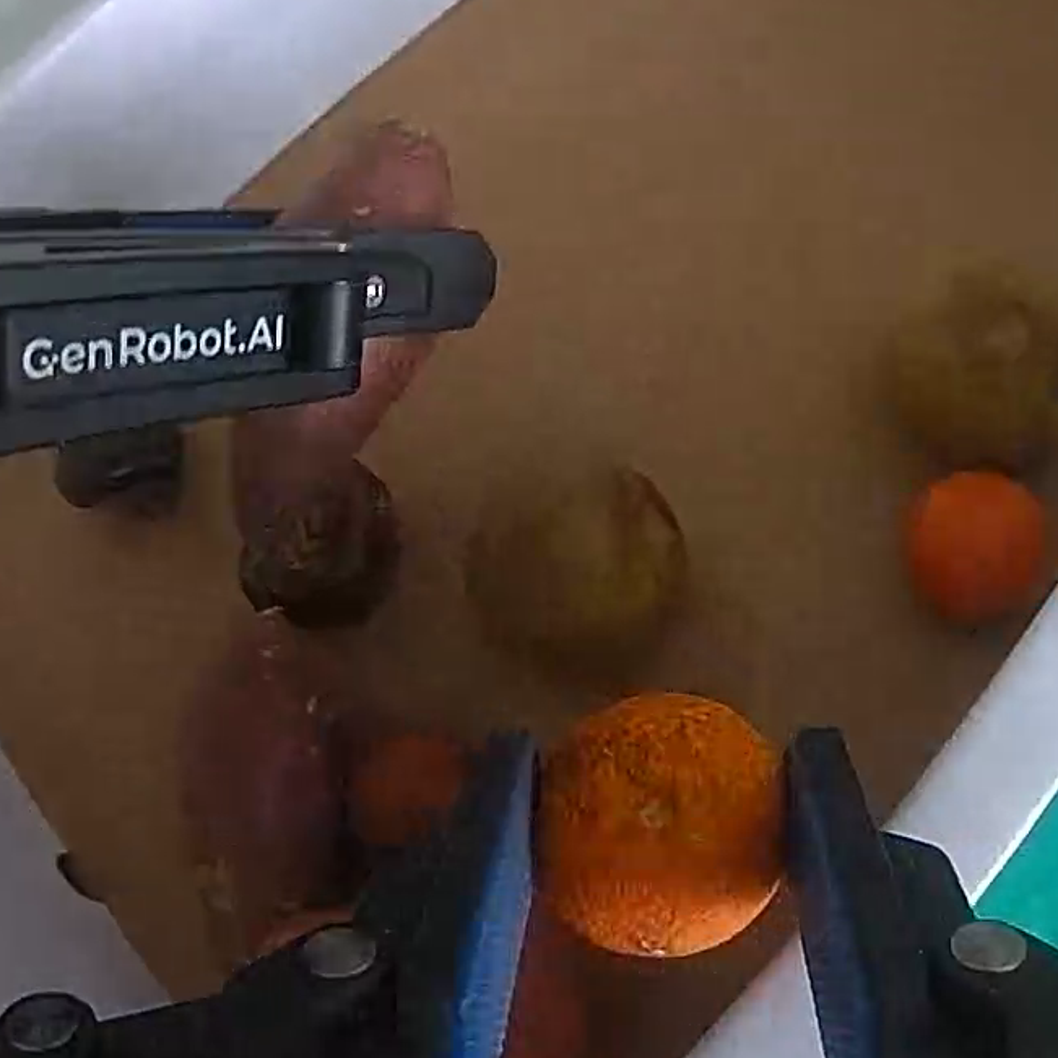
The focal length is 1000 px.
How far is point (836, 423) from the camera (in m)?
0.244
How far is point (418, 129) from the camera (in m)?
0.310
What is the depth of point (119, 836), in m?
0.225
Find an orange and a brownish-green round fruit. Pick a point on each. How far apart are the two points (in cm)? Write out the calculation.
Orange: at (977, 535), depth ≈ 20.5 cm
Brownish-green round fruit: at (995, 366), depth ≈ 20.7 cm
Difference in the image plane ≈ 3.7 cm
Depth difference = 20.7 − 20.5 = 0.2 cm
Straight-line distance = √(difference in the image plane² + depth difference²) = √(3.7² + 0.2²) = 3.7 cm
